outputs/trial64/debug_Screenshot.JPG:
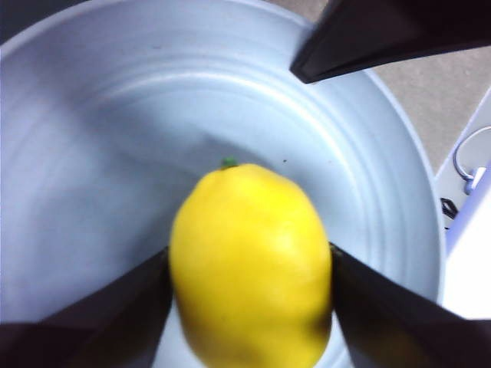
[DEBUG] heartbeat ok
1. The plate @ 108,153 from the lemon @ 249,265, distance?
9.8 centimetres
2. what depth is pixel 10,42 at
11.3 centimetres
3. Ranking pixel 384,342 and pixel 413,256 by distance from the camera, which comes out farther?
pixel 413,256
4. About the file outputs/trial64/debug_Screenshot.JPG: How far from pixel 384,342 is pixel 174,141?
12.6 centimetres
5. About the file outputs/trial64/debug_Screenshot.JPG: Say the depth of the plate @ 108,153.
16.3 centimetres
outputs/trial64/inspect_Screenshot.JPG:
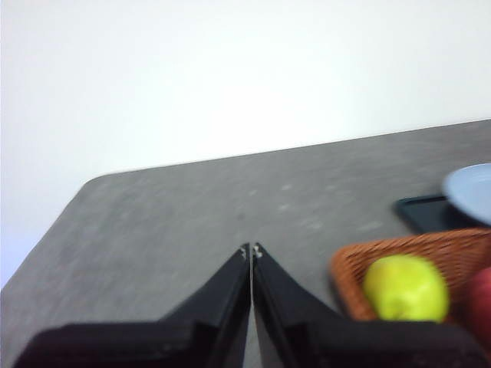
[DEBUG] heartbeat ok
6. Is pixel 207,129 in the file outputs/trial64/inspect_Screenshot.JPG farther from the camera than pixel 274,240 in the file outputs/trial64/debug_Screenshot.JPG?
yes
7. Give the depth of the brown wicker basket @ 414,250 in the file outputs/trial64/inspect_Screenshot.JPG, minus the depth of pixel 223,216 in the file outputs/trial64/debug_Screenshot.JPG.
27.4 centimetres
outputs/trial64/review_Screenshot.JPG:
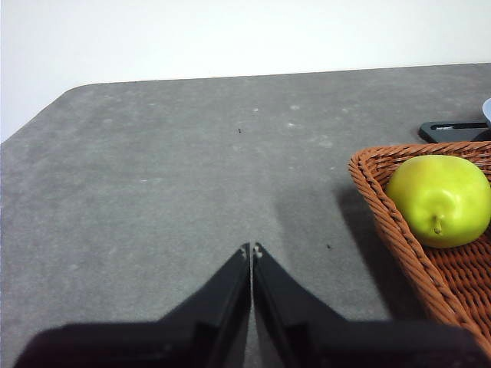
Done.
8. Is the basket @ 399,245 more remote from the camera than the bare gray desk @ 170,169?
no
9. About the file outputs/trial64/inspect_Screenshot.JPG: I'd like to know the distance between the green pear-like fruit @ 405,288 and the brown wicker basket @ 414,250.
9.3 centimetres
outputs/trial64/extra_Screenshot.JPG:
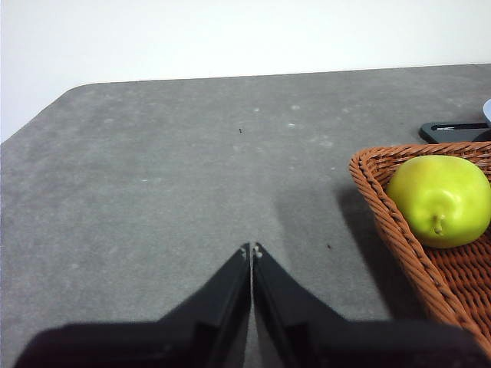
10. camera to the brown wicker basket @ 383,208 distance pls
24.1 centimetres
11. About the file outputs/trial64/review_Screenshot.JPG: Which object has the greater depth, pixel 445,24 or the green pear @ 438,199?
pixel 445,24
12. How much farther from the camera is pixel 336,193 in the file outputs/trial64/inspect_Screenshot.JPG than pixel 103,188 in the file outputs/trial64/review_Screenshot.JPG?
21.8 centimetres
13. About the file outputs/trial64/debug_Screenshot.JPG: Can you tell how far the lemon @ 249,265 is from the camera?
10.1 centimetres
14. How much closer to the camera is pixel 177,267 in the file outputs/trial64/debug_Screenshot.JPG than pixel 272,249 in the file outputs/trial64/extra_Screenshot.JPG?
19.0 centimetres
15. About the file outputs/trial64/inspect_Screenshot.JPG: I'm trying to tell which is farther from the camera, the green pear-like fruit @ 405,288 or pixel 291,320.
the green pear-like fruit @ 405,288
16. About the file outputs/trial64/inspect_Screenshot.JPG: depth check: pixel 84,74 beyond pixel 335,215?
yes
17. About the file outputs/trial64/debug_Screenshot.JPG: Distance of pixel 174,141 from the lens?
17.2 centimetres
